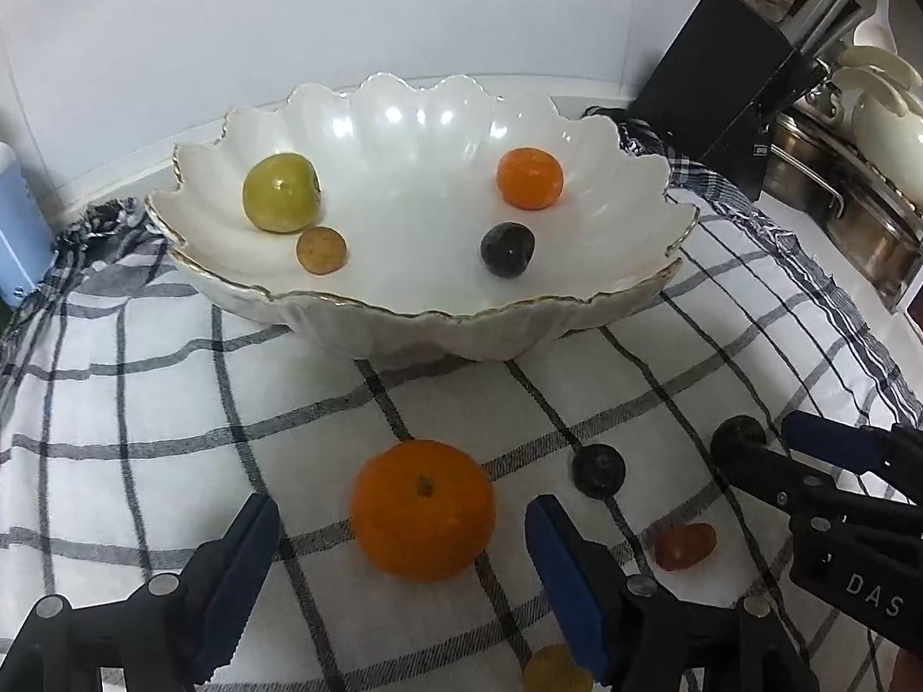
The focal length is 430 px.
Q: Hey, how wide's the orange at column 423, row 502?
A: 1.8 inches
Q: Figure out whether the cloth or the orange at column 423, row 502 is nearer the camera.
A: The orange
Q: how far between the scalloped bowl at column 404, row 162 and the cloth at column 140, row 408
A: 9.6 inches
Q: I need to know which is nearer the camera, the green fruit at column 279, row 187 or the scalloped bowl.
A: The green fruit
